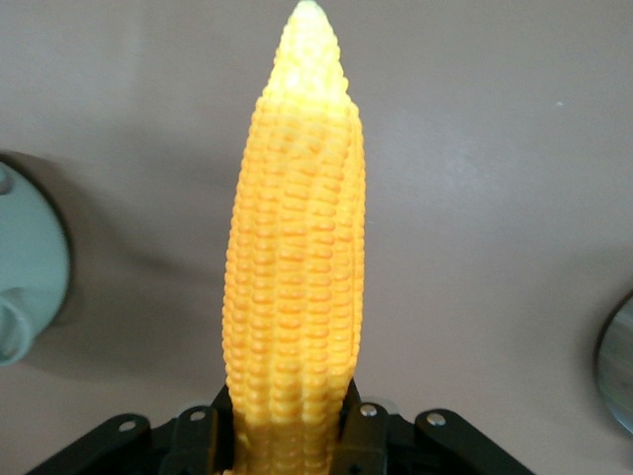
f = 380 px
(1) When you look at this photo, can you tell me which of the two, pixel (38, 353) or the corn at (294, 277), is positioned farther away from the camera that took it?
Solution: pixel (38, 353)
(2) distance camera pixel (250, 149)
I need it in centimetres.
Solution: 12.1 cm
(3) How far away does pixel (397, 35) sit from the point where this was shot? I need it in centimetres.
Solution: 38.6 cm
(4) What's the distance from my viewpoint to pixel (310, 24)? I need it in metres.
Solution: 0.120 m
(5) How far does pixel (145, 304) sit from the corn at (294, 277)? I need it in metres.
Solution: 0.398 m
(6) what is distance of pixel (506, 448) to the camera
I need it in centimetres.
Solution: 47.4 cm
